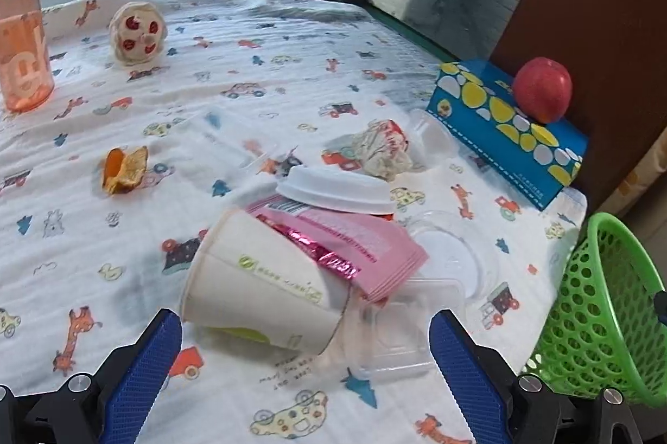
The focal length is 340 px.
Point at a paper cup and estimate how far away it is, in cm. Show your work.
Location: (253, 286)
Opposite edges: (193, 259), (345, 304)
Span in the image = √((345 - 193)² + (304 - 259)²) = 159 px
True span ≈ 8.3 cm
Depth = focal length · true span / span in the image = 340 · 8.3 / 159 = 17.7 cm
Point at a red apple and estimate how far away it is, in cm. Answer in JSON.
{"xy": [542, 83], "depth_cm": 29.8}
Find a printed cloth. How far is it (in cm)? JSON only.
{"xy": [42, 283], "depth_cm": 18.4}
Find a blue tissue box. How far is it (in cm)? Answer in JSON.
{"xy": [540, 159], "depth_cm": 32.7}
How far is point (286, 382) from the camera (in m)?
0.190
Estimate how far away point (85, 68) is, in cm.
35.3
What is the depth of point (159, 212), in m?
0.247
